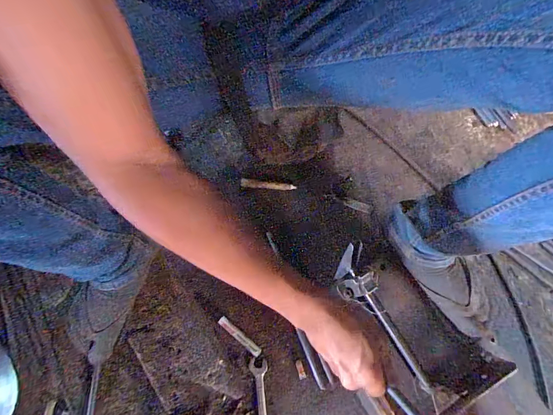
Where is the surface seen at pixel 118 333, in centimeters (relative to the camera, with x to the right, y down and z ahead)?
(-27.4, 21.9, 55.1)

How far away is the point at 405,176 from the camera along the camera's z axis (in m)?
0.72

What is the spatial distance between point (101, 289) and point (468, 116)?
2.793ft

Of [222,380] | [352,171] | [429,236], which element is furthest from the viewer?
[352,171]

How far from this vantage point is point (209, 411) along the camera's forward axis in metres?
0.55

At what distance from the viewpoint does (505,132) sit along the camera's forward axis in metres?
0.75

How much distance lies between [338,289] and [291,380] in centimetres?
19.9

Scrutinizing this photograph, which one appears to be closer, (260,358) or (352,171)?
(260,358)

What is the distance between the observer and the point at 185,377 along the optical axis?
550 mm

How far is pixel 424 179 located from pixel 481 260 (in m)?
0.21

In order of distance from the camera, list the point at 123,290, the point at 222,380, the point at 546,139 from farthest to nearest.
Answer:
1. the point at 222,380
2. the point at 123,290
3. the point at 546,139

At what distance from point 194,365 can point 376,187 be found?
51.6cm

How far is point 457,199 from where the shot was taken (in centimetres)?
41.6

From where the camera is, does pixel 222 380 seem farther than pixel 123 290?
Yes

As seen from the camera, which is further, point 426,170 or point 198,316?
point 426,170

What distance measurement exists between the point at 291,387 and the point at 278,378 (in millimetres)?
31

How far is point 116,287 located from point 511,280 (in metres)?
0.76

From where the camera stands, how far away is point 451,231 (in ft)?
1.39

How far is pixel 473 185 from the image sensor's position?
0.40 meters

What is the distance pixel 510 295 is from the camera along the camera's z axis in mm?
650

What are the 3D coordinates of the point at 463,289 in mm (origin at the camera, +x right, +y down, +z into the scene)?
(315, 138, 528)

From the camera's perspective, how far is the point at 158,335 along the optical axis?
1.839ft

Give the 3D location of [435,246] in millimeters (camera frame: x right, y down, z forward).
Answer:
(231, 56, 456)
